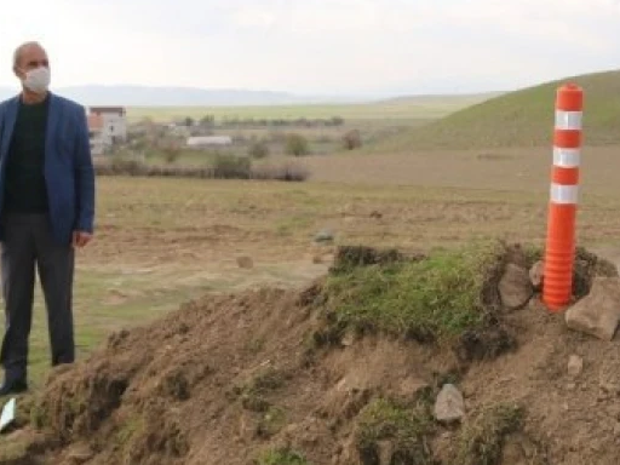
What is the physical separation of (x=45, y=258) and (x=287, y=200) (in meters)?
22.1

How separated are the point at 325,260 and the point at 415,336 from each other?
36.4 feet

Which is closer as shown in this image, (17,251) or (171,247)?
(17,251)

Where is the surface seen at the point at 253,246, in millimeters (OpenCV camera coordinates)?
(-1006, 246, 18158)

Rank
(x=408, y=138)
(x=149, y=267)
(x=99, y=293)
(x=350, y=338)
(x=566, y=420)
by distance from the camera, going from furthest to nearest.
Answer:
(x=408, y=138) > (x=149, y=267) > (x=99, y=293) > (x=350, y=338) > (x=566, y=420)

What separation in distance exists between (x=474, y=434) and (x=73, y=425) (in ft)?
7.09

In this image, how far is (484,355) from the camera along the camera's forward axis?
4.46 meters

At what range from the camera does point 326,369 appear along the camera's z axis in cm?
479

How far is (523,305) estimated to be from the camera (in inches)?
184

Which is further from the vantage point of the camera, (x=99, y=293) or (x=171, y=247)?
(x=171, y=247)

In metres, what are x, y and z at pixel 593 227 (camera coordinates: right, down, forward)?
(5.96, -0.11, 20.91)

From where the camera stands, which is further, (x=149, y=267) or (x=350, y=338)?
(x=149, y=267)

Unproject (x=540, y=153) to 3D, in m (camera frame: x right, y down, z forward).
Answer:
(14.14, -4.86, 61.00)

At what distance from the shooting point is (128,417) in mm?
4979

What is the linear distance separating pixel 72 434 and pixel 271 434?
4.00ft

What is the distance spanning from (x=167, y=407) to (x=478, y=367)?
1496 millimetres

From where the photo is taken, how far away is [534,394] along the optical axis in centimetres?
410

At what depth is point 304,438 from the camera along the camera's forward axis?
4276 mm

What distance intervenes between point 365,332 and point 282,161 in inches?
1523

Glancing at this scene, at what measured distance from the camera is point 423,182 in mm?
41890

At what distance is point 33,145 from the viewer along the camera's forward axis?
6182 mm

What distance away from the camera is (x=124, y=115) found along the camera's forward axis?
5618 cm

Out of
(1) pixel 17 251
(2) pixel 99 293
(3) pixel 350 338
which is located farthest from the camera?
(2) pixel 99 293
